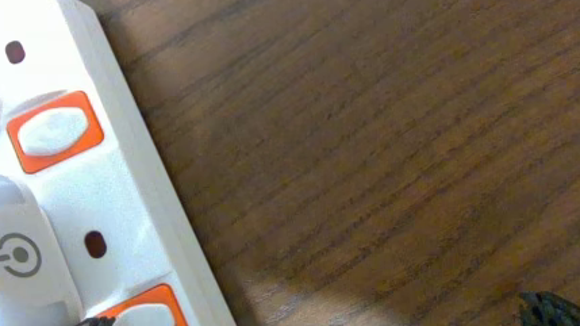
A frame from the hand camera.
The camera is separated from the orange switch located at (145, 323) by 4.0 in.
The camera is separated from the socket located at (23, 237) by 3.5 in.
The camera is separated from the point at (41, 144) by 4.4 in.
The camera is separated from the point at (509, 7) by 4.1 in.
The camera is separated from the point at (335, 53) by 4.6 in.
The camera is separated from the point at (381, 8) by 4.5 in.
